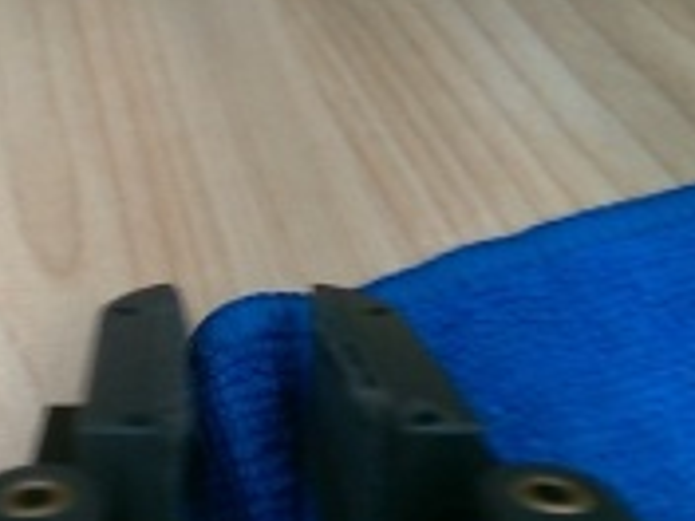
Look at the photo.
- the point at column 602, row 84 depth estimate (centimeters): 15.6
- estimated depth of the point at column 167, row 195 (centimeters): 12.7
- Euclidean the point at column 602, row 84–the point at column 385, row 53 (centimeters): 3.7
